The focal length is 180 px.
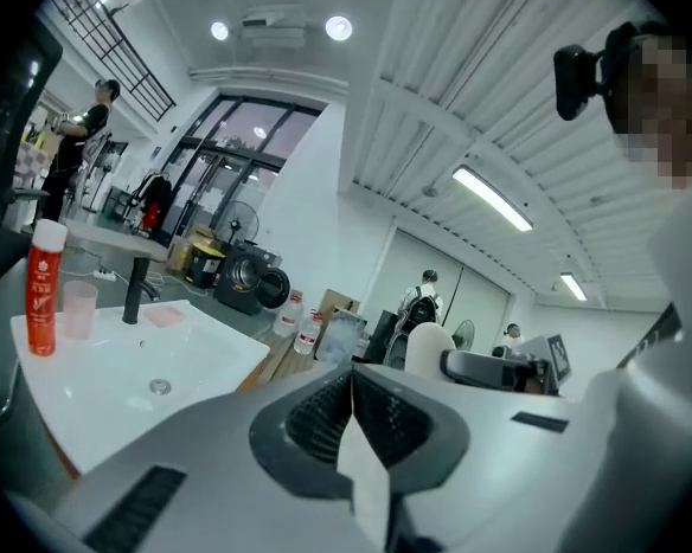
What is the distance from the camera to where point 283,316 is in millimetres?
2422

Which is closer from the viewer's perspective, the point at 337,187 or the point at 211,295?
the point at 211,295

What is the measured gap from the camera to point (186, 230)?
315.6 cm

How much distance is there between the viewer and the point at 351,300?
3.191 m

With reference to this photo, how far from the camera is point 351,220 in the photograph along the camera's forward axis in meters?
3.281

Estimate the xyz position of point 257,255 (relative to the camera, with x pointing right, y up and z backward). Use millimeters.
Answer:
(-1185, 285, -2262)

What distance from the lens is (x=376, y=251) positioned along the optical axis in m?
3.340

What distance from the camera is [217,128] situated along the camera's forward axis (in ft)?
10.645

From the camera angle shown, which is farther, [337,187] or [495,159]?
[337,187]

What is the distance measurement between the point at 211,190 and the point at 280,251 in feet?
7.819

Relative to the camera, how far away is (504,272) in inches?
147.27

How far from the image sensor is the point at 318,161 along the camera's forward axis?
318.6 centimetres

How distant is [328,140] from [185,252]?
342.4 centimetres

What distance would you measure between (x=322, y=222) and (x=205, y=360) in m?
3.067

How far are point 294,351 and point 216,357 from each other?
6.922 feet

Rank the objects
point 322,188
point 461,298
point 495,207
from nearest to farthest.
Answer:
point 495,207
point 322,188
point 461,298

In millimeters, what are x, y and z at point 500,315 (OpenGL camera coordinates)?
(4083, -1045, -3797)

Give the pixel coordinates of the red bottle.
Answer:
(43,288)
